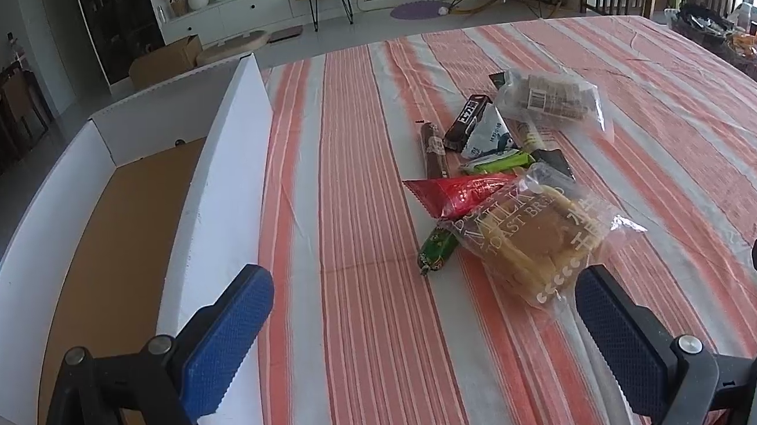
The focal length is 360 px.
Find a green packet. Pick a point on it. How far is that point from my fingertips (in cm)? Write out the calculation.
Where the fingertips would meet: pixel (421, 257), depth: about 13.1 cm
Green packet: pixel (496, 162), depth: about 31.6 cm
Ahead = object depth - fingertip depth = 31.6 - 13.1 = 18.5 cm
Right of the fingertips: about 6.7 cm
Down from the fingertips: about -3.7 cm
Distance = sqrt(ahead^2 + right^2 + down^2) = sqrt(18.5^2 + 6.7^2 + (-3.7)^2) = 20.0 cm
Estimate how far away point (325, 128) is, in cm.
44.4
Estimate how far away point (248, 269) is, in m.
0.097
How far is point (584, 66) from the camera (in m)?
0.520
